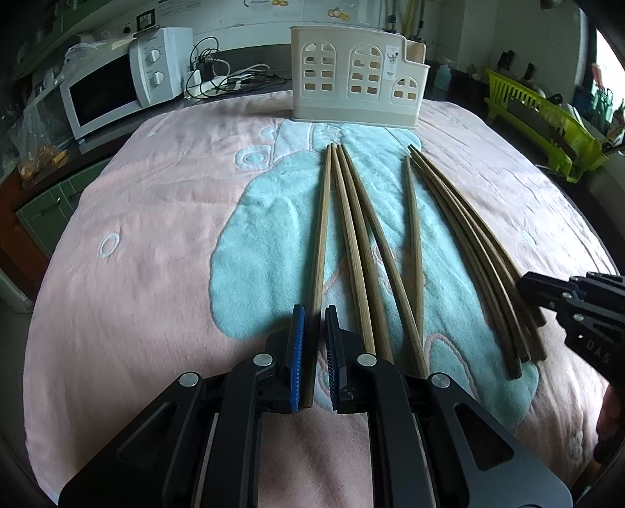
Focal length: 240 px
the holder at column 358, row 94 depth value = 27.1 centimetres
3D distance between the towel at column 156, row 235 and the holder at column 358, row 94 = 29.2 centimetres
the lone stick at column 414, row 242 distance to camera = 16.1 centimetres
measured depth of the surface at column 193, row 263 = 14.7 centimetres
